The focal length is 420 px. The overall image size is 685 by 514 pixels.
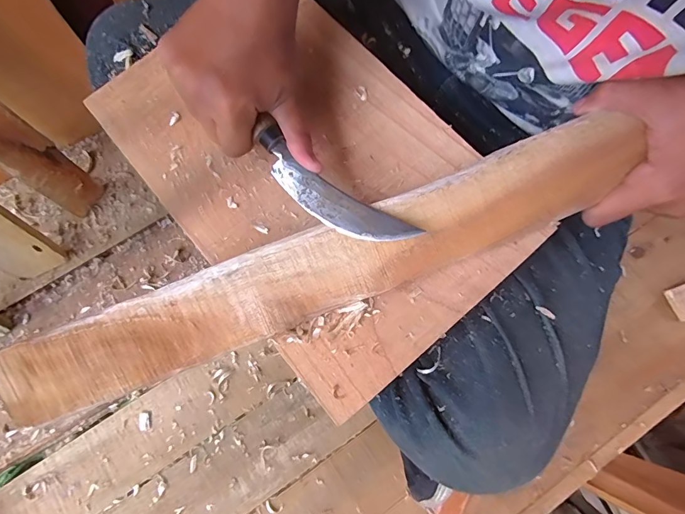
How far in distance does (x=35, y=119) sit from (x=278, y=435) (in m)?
0.467

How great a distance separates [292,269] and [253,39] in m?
0.148

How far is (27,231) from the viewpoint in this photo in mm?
450

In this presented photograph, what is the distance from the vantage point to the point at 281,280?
0.905 ft

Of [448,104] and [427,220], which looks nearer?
[427,220]

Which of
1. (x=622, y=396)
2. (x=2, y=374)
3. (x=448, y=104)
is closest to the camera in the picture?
(x=2, y=374)

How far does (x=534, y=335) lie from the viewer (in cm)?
30.0

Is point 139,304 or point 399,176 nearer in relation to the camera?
point 139,304

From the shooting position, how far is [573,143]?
0.284m

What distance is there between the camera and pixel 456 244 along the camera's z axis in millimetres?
282

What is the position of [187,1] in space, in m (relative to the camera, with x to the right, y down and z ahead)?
(-0.144, -0.236, 0.387)

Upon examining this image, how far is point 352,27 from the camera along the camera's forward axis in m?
0.409

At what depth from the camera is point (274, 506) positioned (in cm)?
46.2

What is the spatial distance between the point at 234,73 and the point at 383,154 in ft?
0.394

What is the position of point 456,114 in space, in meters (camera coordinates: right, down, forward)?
(0.104, -0.130, 0.388)

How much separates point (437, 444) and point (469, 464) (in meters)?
0.023

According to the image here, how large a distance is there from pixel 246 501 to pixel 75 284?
33.5cm

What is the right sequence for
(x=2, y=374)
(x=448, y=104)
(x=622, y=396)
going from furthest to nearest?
(x=622, y=396) → (x=448, y=104) → (x=2, y=374)

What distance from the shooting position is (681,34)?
243 mm

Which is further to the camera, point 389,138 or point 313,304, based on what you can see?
point 389,138

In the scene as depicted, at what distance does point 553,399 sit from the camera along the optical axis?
0.282 m

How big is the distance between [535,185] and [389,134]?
0.363 ft

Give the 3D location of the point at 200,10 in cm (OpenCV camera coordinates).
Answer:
(-9.4, -16.2, 27.5)
